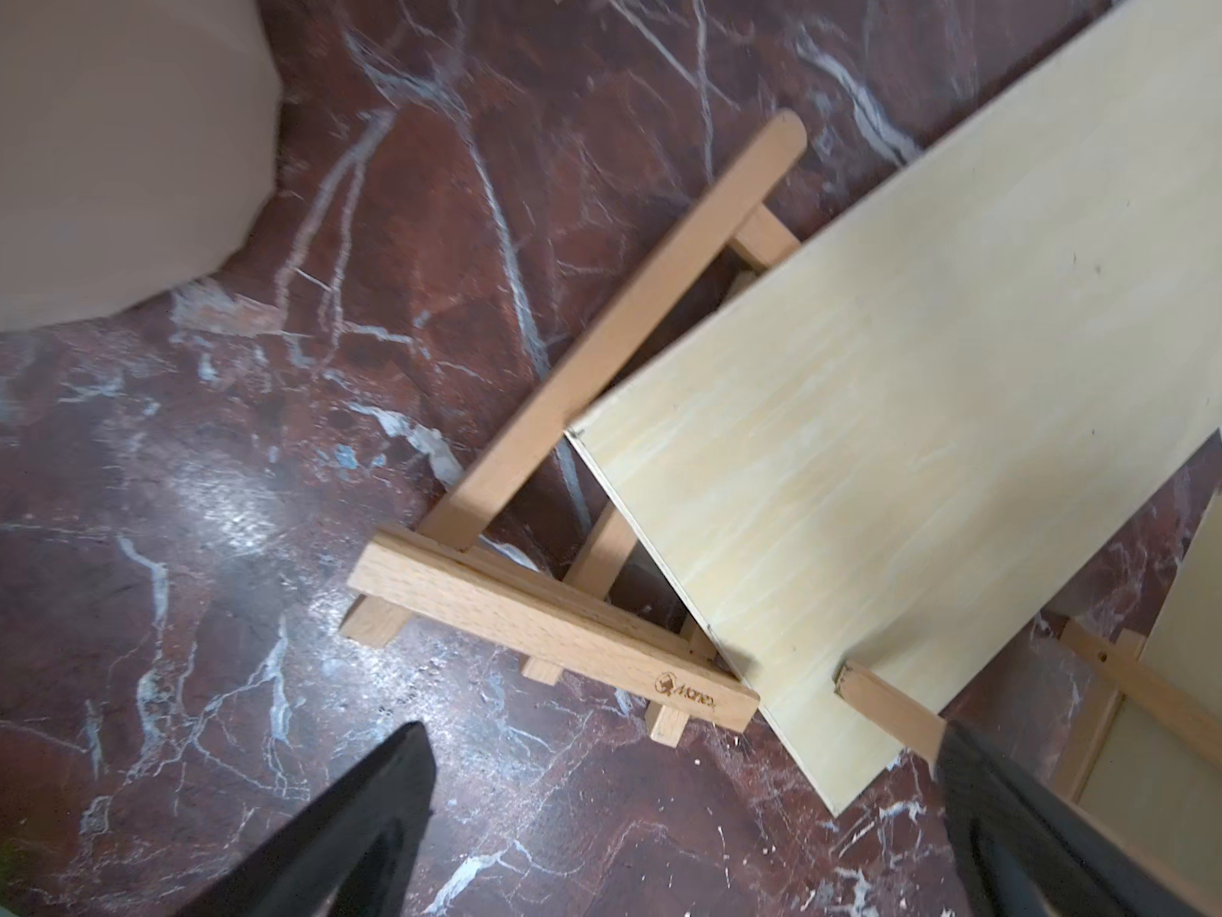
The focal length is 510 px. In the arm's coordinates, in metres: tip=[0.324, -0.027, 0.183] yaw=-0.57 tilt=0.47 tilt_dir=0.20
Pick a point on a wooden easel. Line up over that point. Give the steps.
Wooden easel: at (425, 571)
Spot straight below the gripper: (565, 514)
Error right in the image ≈ -0.056 m
Error up in the image ≈ 0.001 m
Image right, in the arm's axes = (cos(yaw), sin(yaw)) = (cos(-0.57), sin(-0.57)) = (0.842, -0.540)
Image up, in the arm's axes = (-sin(yaw), cos(yaw)) = (0.540, 0.842)
Move = error right × image right + error up × image up = -0.056 × (0.842, -0.540) + 0.001 × (0.540, 0.842) = (-0.047, 0.031) m
Target = tip + move = (0.324, -0.027) + (-0.047, 0.031) = (0.277, 0.004) m
Length of the move = √((-0.047)² + 0.031²) = 0.056 m
Already lined up (within 0.02 m)? 0.056 ≥ 0.02, so no
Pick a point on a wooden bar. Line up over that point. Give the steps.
Wooden bar: at (471, 590)
Spot straight below the gripper: (565, 514)
Error right in the image ≈ -0.042 m
Error up in the image ≈ -0.009 m
Image right, in the arm's axes = (cos(yaw), sin(yaw)) = (cos(-0.57), sin(-0.57)) = (0.842, -0.540)
Image up, in the arm's axes = (-sin(yaw), cos(yaw)) = (0.540, 0.842)
Move = error right × image right + error up × image up = -0.042 × (0.842, -0.540) + (-0.009) × (0.540, 0.842) = (-0.040, 0.015) m
Target = tip + move = (0.324, -0.027) + (-0.040, 0.015) = (0.284, -0.012) m
Length of the move = √((-0.040)² + 0.015²) = 0.043 m
Already lined up (within 0.02 m)? 0.043 ≥ 0.02, so no
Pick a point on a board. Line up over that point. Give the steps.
Board: at (884, 450)
Spot straight below the gripper: (565, 514)
Error right in the image ≈ 0.164 m
Error up in the image ≈ 0.026 m
Image right, in the arm's axes = (cos(yaw), sin(yaw)) = (cos(-0.57), sin(-0.57)) = (0.842, -0.540)
Image up, in the arm's axes = (-sin(yaw), cos(yaw)) = (0.540, 0.842)
Move = error right × image right + error up × image up = 0.164 × (0.842, -0.540) + 0.026 × (0.540, 0.842) = (0.152, -0.067) m
Target = tip + move = (0.324, -0.027) + (0.152, -0.067) = (0.476, -0.094) m
Length of the move = √(0.152² + (-0.067)²) = 0.166 m
Already lined up (within 0.02 m)? 0.166 ≥ 0.02, so no
